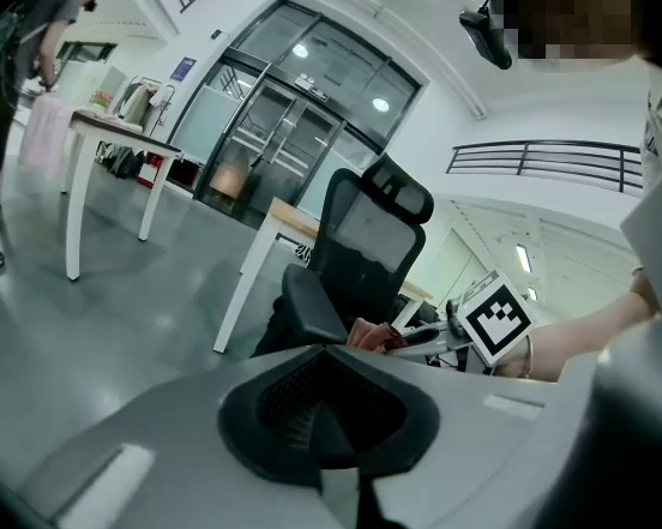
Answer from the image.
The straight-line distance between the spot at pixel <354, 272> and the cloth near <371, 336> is 42 centimetres.
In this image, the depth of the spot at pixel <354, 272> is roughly 65 centimetres.
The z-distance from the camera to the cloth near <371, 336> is 24 centimetres.
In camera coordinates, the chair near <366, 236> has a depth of 65 centimetres.
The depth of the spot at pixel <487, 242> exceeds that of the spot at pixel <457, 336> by 372 centimetres.
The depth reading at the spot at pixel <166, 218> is 145 centimetres.
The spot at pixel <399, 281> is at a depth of 76 centimetres.
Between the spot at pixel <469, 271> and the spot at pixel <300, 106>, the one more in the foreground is the spot at pixel <300, 106>.
